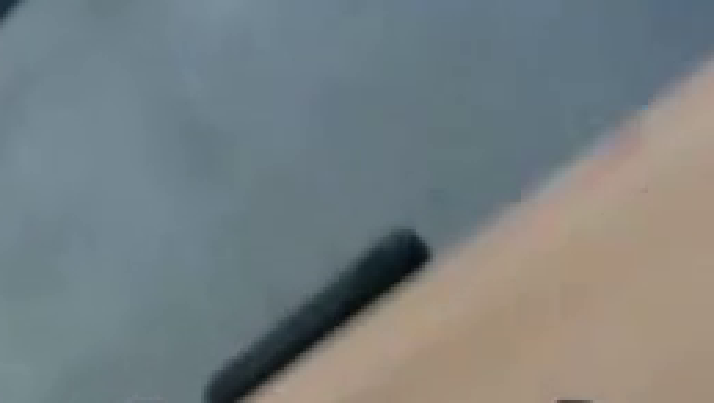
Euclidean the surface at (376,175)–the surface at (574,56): 280 mm
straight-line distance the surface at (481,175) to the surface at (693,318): 997 mm
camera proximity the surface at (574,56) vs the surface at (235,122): The surface at (574,56)
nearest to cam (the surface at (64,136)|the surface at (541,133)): The surface at (541,133)
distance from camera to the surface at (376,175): 1194 mm
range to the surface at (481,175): 1140 mm
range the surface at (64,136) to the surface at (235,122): 317 mm
